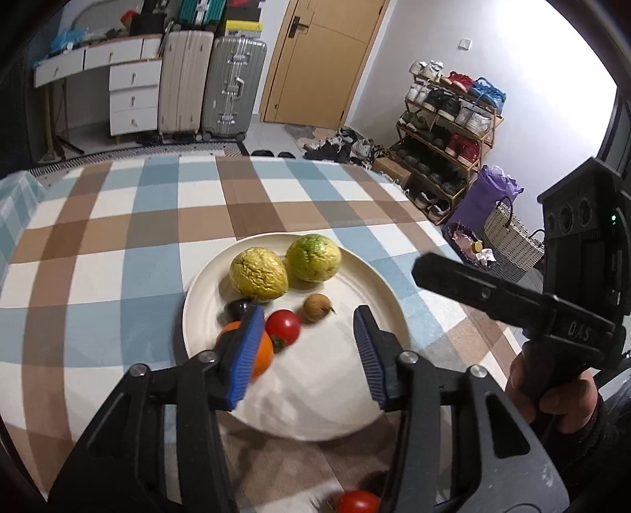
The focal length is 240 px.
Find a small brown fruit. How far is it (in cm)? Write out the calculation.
Location: (316, 307)
Edges: (304, 318), (326, 296)
Size in the image = √((326 - 304)² + (318 - 296)²) = 31 px
True size ≈ 2.9 cm
Distance = focal length · true size / size in the image = 240 · 2.9 / 31 = 22.5 cm
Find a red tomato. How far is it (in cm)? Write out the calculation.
Location: (282, 326)
Edges: (268, 316), (299, 335)
Size in the image = √((299 - 268)² + (335 - 316)²) = 36 px
True size ≈ 2.8 cm
Distance = focal length · true size / size in the image = 240 · 2.8 / 36 = 18.7 cm
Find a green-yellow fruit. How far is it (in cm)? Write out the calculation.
Location: (313, 257)
Edges: (309, 234), (316, 284)
Size in the image = √((316 - 309)² + (284 - 234)²) = 50 px
True size ≈ 4.7 cm
Distance = focal length · true size / size in the image = 240 · 4.7 / 50 = 22.6 cm
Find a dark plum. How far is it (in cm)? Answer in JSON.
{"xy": [236, 308], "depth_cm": 17.9}
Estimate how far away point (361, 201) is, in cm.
41.4
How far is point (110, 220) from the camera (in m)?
0.224
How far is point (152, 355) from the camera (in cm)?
14.9
